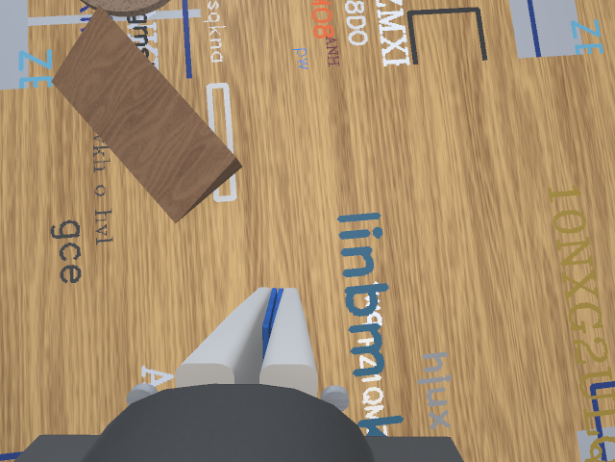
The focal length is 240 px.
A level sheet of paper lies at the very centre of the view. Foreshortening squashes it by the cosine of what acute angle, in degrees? 5°
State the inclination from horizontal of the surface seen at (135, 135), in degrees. 17°
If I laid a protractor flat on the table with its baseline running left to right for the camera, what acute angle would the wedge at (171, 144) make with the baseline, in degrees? 48°
